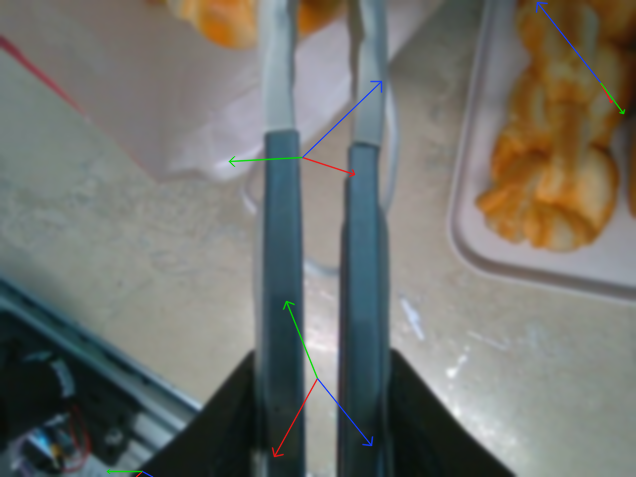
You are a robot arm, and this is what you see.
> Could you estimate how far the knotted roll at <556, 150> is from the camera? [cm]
Approx. 21.3cm.
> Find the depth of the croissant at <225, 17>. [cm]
Approx. 14.1cm.
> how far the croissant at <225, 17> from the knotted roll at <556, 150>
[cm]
Approx. 18.4cm.
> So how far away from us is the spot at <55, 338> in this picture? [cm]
Approx. 38.3cm.
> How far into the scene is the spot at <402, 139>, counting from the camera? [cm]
Approx. 26.8cm.
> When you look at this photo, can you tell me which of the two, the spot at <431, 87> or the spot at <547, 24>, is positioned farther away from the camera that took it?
The spot at <431, 87>.
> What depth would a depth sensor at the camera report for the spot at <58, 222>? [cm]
Approx. 37.8cm.
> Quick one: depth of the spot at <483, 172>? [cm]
Approx. 24.5cm.
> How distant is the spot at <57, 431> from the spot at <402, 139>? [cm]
Approx. 42.7cm.
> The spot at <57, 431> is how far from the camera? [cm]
Approx. 38.3cm.
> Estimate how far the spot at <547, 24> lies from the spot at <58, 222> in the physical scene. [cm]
Approx. 42.9cm.
